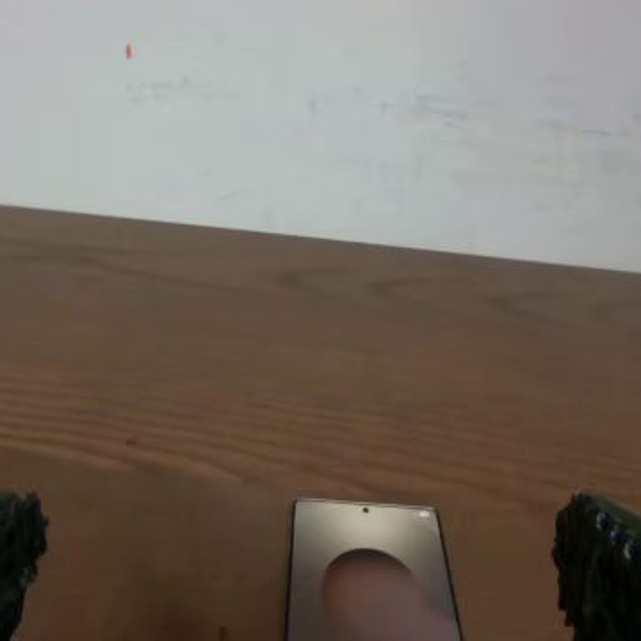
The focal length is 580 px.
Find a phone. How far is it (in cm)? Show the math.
Location: (371, 577)
Edge pixels: (291, 569), (447, 569)
Apparent size = 447 - 291 = 156 px
Real size ~ 7.4 cm
Distance from the camera = focal length * real size / apparent size = 580 * 7.4 / 156 = 27.5 cm
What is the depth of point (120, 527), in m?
0.287
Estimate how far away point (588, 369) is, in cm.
45.0
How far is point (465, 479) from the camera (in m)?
0.337
